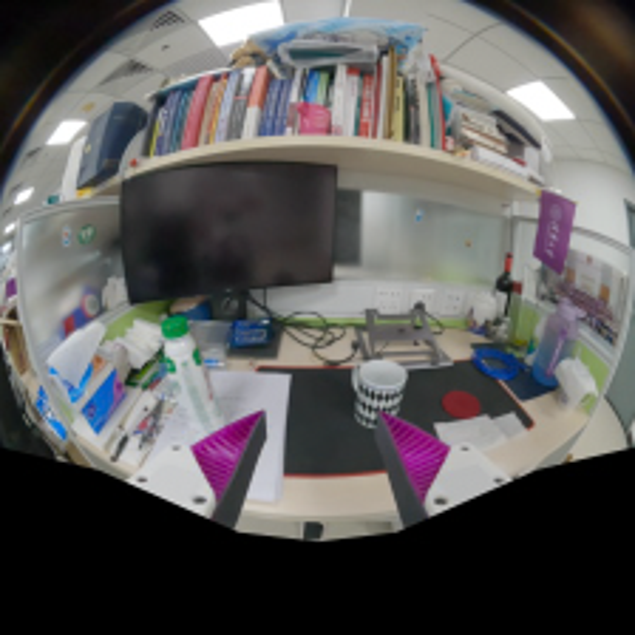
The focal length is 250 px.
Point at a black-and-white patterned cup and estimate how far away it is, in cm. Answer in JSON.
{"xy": [378, 389], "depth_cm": 35.6}
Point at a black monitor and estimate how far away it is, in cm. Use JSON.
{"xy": [228, 233], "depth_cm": 55.0}
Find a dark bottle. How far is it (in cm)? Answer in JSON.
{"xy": [506, 284], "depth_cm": 64.1}
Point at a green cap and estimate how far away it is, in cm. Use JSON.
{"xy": [174, 327], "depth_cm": 30.9}
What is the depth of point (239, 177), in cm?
50.4
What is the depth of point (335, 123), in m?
0.39
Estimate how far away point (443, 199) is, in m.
0.64
